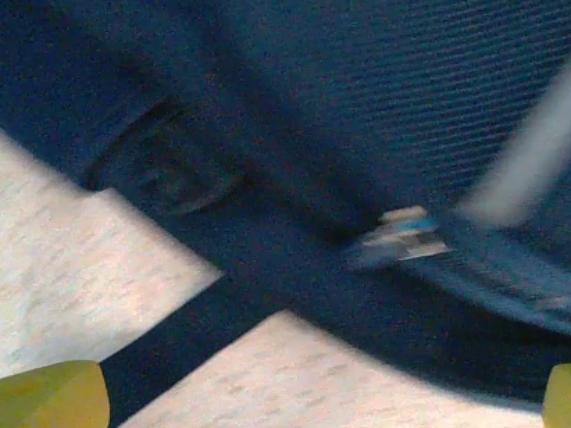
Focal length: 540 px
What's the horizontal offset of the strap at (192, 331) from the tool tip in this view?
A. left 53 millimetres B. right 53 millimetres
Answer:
A
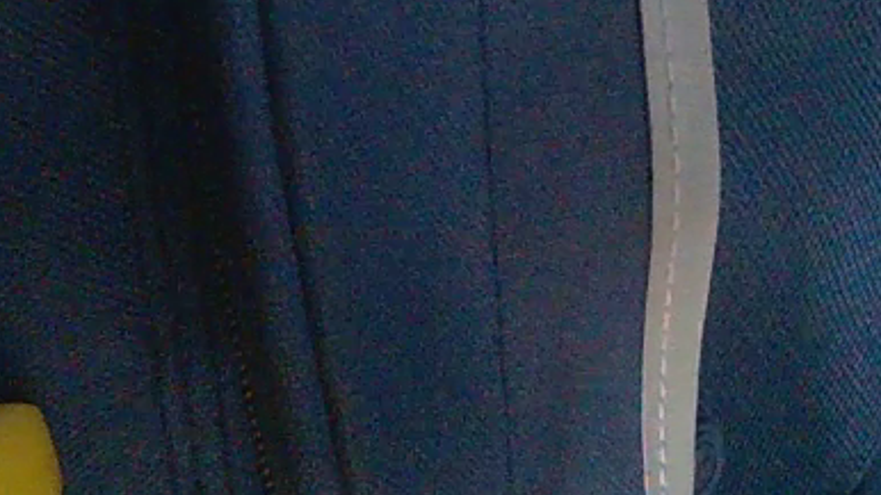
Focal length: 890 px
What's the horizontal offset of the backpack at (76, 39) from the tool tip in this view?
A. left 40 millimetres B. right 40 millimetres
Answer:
A
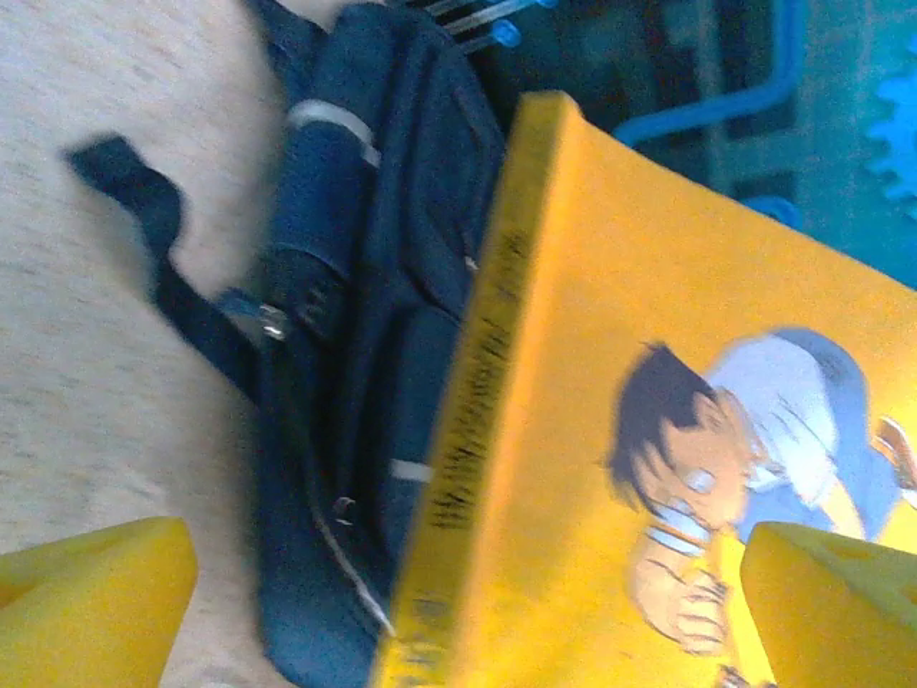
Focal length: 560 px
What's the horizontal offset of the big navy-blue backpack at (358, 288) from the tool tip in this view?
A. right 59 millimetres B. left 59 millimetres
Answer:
B
